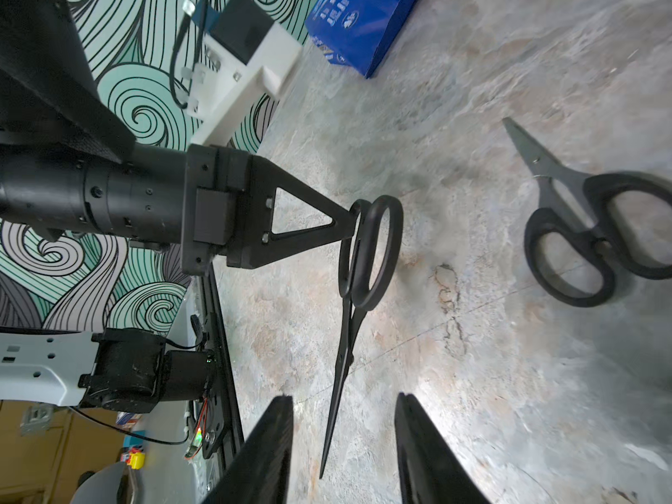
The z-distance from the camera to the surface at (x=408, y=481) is 62 mm.
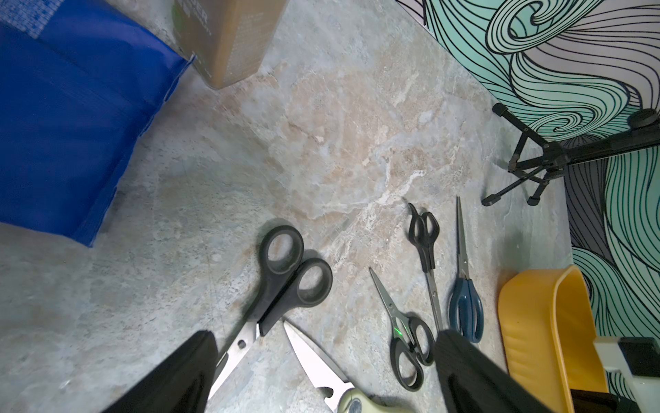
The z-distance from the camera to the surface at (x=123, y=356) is 121 mm.
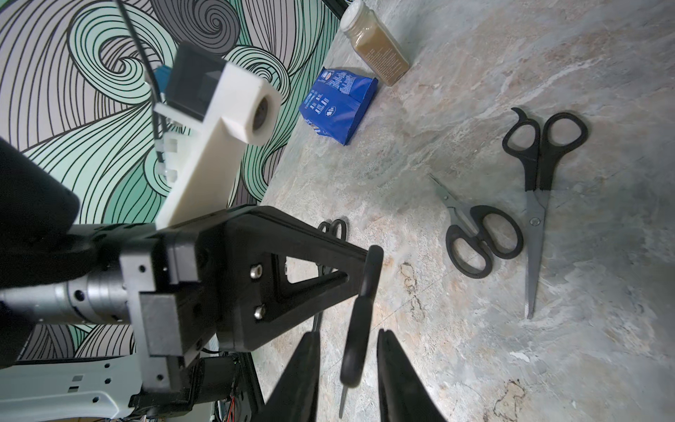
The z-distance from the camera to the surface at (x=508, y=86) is 226 mm.
